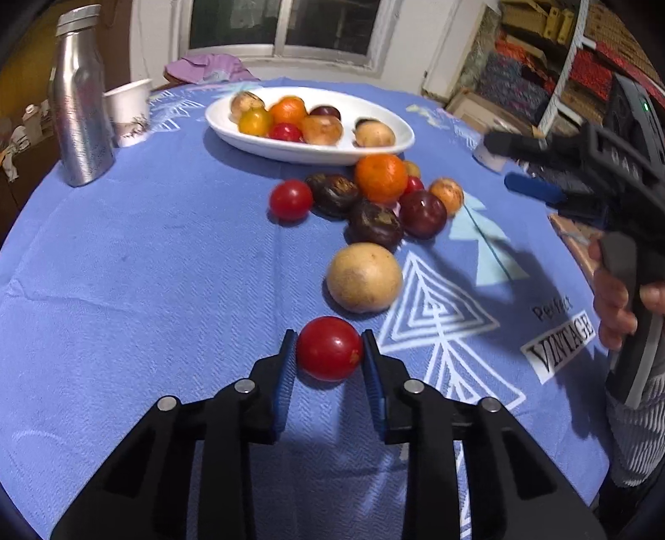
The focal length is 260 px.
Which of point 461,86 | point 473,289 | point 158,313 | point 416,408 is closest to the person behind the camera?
point 416,408

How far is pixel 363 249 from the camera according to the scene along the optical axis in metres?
0.142

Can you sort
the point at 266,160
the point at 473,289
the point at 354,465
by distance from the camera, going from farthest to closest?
1. the point at 266,160
2. the point at 473,289
3. the point at 354,465

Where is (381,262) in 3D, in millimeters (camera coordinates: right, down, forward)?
(26, -4, 139)

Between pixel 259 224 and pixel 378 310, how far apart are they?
0.103 meters

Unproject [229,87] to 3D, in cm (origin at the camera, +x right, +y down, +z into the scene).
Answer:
(-21.2, -38.1, 40.7)

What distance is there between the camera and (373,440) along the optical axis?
0.104m

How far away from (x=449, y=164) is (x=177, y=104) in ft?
1.540

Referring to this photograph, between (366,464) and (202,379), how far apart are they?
89mm

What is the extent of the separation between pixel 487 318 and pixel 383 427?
142 mm

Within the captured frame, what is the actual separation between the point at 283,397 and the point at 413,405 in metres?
0.043

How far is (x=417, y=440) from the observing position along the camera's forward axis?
0.184 ft

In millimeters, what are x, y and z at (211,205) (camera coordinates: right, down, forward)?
(-95, -52, 184)

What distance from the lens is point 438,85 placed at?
1.216 meters

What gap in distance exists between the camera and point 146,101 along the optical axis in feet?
0.696

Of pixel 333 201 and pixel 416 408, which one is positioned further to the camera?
pixel 333 201

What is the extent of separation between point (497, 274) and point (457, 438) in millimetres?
181

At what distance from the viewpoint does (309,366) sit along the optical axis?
4.14 inches

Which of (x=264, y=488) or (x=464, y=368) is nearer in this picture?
(x=264, y=488)

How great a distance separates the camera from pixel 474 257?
20.7 centimetres

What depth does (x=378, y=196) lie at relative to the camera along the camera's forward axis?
20.5cm

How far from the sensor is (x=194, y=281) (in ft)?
0.459

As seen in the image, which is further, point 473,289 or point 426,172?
point 426,172
